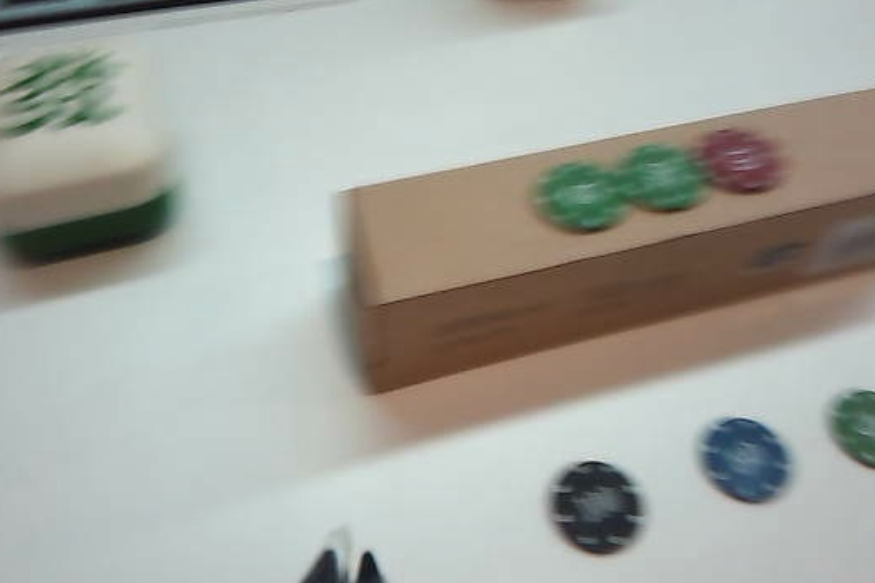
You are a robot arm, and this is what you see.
Does a band rising from the image's bottom edge touch the black chip seen at (596, 505) before it touches the red chip seen at (742, 157)?
yes
Which half of a mirrored copy of this photo contains the blue chip seen at (747, 458), left or right?
left
Which direction, right or left, is a sideways-moving arm going if it passes over the black chip seen at (596, 505) before the red chip seen at (742, 157)?
right
If every pixel's x is replaced by image width minus x, does the red chip seen at (742, 157) then sit to the right or left of the black chip seen at (596, 505)?
left
